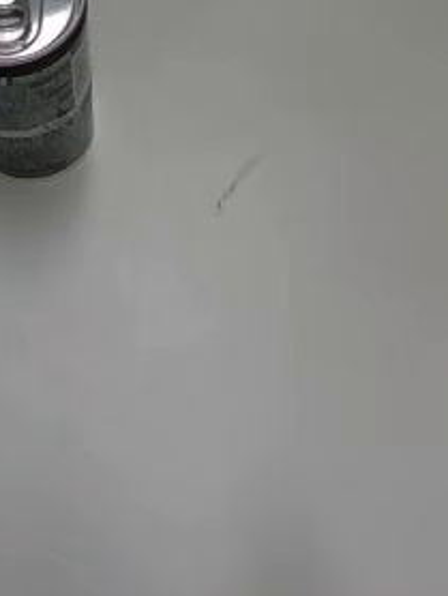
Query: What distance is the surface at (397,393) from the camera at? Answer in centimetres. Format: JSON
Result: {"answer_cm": 34.2}
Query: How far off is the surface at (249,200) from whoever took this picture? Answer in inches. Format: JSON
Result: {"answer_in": 13.7}
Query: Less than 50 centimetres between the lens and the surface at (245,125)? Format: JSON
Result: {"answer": true}
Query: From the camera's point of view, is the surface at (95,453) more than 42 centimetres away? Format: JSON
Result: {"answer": false}
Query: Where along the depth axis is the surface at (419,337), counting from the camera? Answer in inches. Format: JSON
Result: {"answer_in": 13.8}
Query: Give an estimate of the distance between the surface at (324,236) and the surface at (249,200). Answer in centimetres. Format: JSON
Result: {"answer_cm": 3.4}
